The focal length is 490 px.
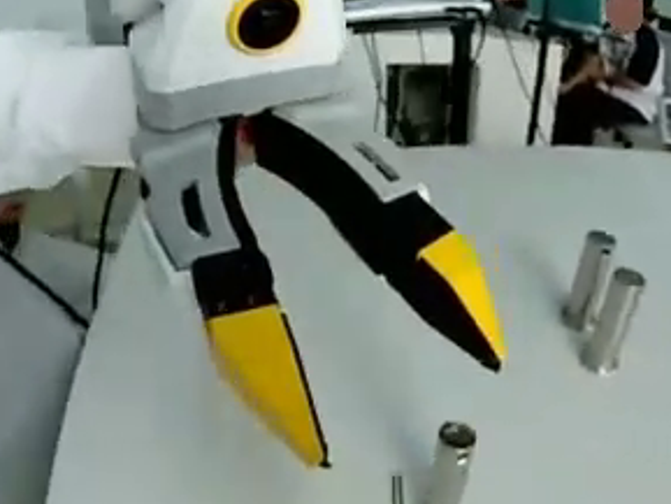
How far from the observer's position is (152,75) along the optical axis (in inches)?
6.01

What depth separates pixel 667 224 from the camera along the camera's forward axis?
429 mm

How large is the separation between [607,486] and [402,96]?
8.116 ft

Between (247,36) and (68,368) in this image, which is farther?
(68,368)

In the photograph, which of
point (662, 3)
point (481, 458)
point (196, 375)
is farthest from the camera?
point (662, 3)

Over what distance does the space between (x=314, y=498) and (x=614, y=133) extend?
8.356 feet

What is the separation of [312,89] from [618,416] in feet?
0.743

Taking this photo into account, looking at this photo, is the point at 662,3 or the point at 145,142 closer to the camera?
the point at 145,142

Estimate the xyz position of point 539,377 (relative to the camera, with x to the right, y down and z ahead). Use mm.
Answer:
(117, 69, 257)

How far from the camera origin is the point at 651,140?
6.869ft

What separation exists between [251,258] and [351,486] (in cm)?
12.2

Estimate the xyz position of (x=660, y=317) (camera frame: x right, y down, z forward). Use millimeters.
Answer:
(235, 37, 299)

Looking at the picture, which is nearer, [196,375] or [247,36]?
[247,36]

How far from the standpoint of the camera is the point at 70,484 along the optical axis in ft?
0.685

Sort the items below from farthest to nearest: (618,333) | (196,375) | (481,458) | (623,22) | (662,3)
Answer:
(662,3) → (623,22) → (196,375) → (618,333) → (481,458)

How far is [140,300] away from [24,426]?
0.435 feet

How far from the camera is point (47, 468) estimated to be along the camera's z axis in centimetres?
23.4

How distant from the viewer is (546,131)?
6.942ft

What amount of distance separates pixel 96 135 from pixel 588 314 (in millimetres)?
302

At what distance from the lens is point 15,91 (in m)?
0.205

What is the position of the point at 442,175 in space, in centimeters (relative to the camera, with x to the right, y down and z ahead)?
(11.2, -8.4, 51.5)

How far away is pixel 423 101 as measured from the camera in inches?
96.88

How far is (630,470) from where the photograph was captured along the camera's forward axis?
0.641ft
